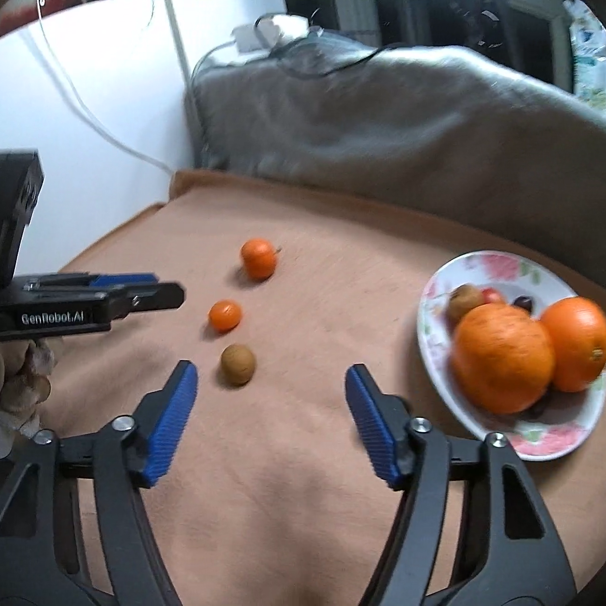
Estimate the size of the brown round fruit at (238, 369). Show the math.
Real size ≈ 3.0 cm
Edge pixels: (238, 344), (238, 387)
Size in pixels = 387 - 344 = 43 px
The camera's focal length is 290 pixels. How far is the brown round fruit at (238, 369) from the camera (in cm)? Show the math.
Depth = focal length · real size / size in pixels = 290 · 3.0 / 43 = 20.2 cm
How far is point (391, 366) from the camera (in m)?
0.180
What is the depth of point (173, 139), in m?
0.403
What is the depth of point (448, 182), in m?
0.219
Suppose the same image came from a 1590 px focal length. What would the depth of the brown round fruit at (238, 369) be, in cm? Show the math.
Depth = focal length · real size / size in pixels = 1590 · 3.0 / 43 = 110.9 cm
